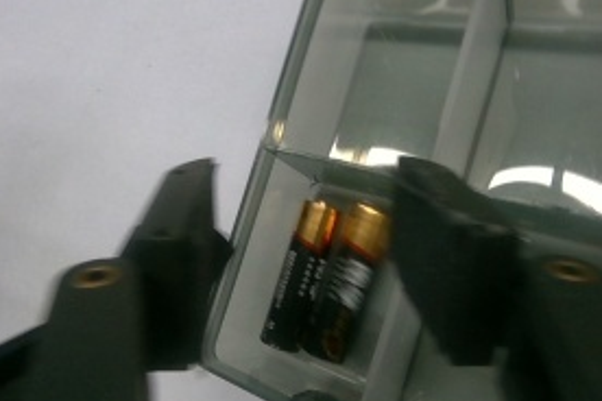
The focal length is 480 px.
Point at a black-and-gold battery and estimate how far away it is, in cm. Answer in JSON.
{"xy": [304, 262], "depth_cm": 15.3}
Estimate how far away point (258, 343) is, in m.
0.169
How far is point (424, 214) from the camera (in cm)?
8.4
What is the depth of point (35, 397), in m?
0.051
